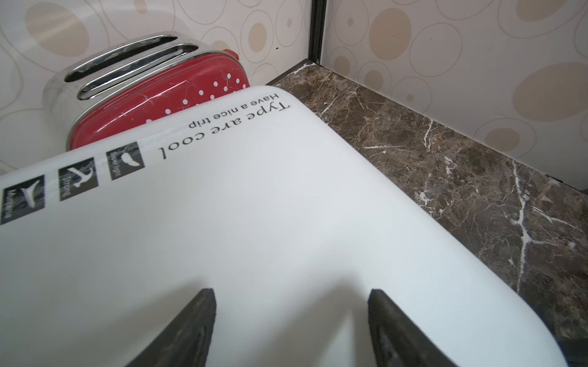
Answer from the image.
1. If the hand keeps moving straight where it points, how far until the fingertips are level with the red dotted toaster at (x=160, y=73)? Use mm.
210 millimetres
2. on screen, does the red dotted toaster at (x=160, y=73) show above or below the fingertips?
above
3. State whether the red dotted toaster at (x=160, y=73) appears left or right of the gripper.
left
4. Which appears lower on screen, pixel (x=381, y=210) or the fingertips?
the fingertips
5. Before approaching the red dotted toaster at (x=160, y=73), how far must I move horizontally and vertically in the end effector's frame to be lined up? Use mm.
left: 155 millimetres, then up: 87 millimetres
